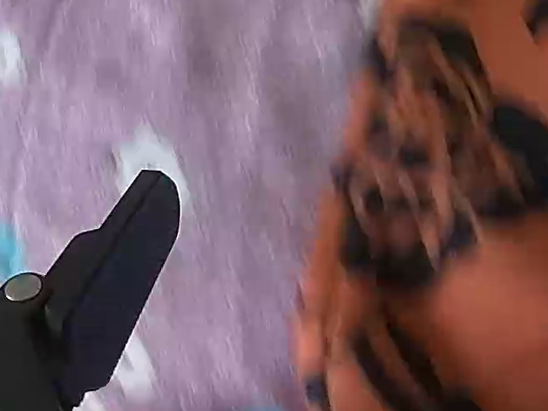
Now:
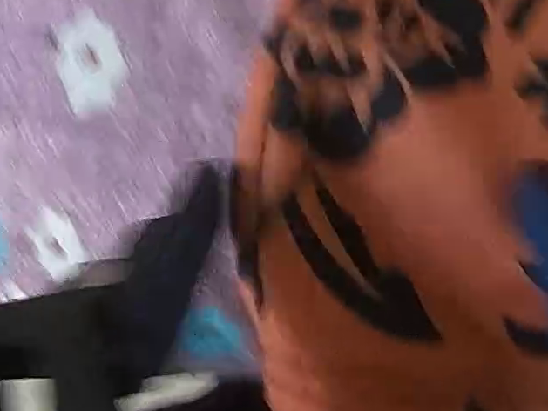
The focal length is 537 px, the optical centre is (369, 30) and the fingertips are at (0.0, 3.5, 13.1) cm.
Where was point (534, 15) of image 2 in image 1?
out of view
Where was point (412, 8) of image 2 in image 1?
[482, 139]
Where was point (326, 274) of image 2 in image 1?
[393, 400]
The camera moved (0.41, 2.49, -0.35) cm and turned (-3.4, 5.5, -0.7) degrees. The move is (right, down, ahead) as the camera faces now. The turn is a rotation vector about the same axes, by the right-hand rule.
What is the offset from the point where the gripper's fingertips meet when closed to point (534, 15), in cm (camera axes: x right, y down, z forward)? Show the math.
In image 1: out of view, so can't triangulate
Depth ≈ 14.0 cm
Right of the camera = (x - centre x) · depth / focal length = (534 - 369) · 14.0 / 537 = 4.3 cm
Down from the camera = (y - centre y) · depth / focal length = (15 - 30) · 14.0 / 537 = -0.4 cm
From the fingertips = (right, down, depth) - fingertips = (4.3, -0.4, 14.0) - (0.0, 3.5, 13.1) = (4.3, -3.9, 0.9) cm
Is that point where the fingertips would close? no
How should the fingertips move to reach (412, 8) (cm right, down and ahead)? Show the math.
In image 1: (482, 139)
Lens distortion: small
Corrected for the turn = (482, 139) rotated by (3.4, -5.5, 0.7) degrees = (427, 106)
Disparity in y = 106 - 8 = 98 px
Pixels from centre = 106 - 30 = 76 px
Depth = (focal length · move down - pixels from centre · move ahead) / disparity = (537 · 2.49 - 76 · (-0.35)) / 98 = (1337.13 - (-26.6)) / 98 = 1363.73 / 98 = 13.9 cm
Right of the camera = (x - centre x) · depth / focal length = (412 - 369) · 13.9 / 537 = 1.1 cm
Down from the camera = (y - centre y) · depth / focal length = (8 - 30) · 13.9 / 537 = -0.6 cm
From the fingertips = (right, down, depth) - fingertips = (1.1, -0.6, 13.9) - (0.0, 3.5, 13.1) = (1.1, -4.1, 0.8) cm
Is that point where the fingertips would close? no
